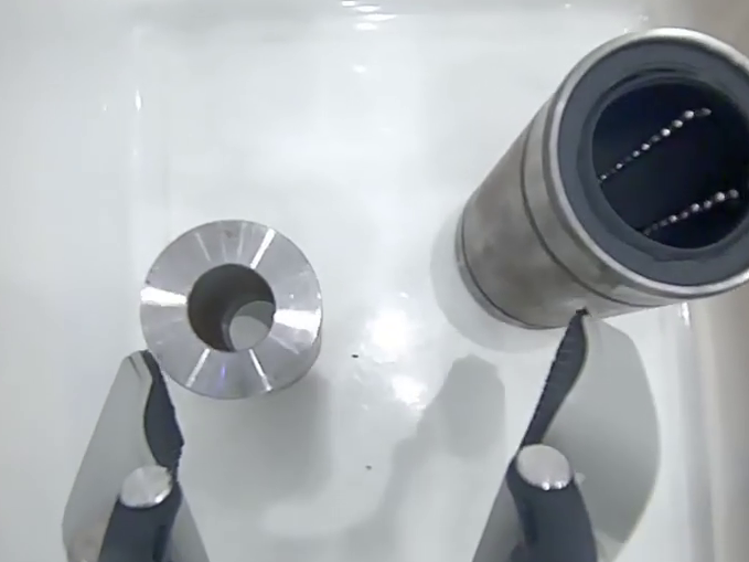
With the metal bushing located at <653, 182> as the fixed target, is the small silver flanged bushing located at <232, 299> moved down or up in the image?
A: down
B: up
B
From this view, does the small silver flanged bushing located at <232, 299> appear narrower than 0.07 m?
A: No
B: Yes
B
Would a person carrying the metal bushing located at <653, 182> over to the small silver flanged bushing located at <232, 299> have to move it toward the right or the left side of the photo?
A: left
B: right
A
